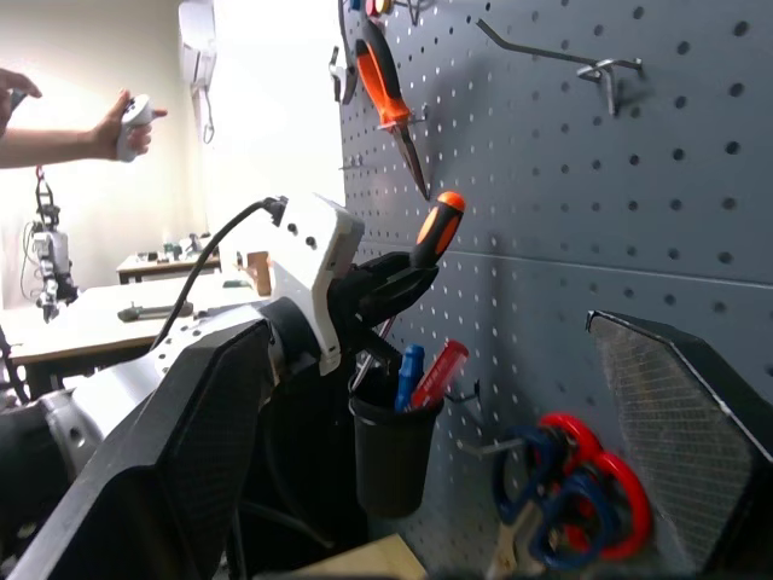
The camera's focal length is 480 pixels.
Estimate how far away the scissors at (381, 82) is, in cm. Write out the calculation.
True size ≈ 12.8 cm
Opposite edges: (363, 28), (414, 180)
Apparent size = √((414 - 363)² + (180 - 28)²) = 160 px
Distance = focal length · true size / apparent size = 480 · 12.8 / 160 = 38.4 cm
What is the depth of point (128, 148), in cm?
87.5
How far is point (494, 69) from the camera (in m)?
0.316
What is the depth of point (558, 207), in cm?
28.7
